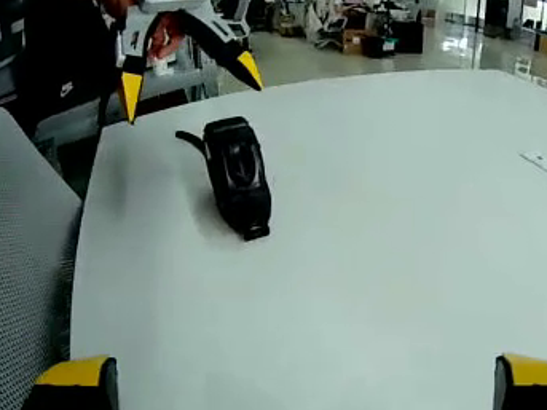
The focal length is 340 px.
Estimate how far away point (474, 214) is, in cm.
31.8
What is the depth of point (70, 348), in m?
0.189
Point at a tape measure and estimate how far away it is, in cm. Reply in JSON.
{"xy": [236, 173], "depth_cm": 27.6}
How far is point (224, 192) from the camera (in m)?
0.282
